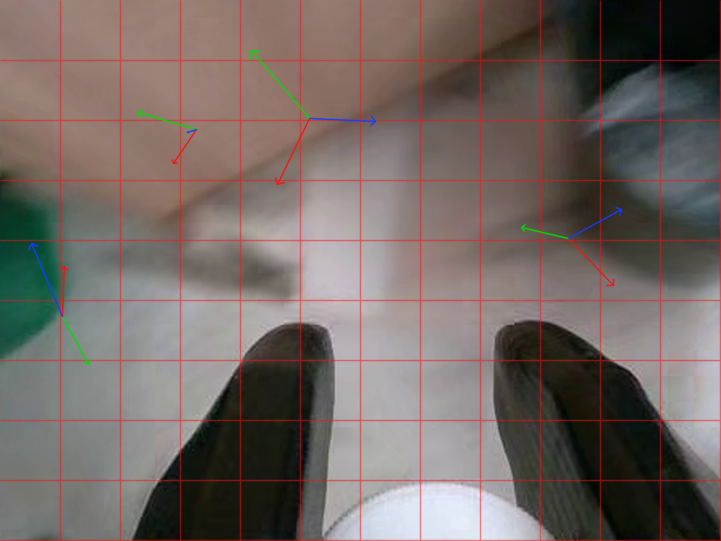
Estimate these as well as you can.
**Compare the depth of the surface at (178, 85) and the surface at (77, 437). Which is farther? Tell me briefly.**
The surface at (77, 437) is further.

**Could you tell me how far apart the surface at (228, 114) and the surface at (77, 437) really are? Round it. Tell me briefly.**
That's roughly 48 cm.

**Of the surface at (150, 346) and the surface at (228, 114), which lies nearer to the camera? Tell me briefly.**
I'd say the surface at (228, 114).

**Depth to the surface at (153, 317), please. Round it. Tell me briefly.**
About 82 cm from the camera.

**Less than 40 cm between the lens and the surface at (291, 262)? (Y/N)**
N.

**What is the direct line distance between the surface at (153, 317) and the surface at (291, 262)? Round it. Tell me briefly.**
About 19 cm.

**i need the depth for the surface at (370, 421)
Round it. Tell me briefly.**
Looks like 73 cm.

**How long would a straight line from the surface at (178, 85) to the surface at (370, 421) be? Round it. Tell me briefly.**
That's roughly 41 cm.

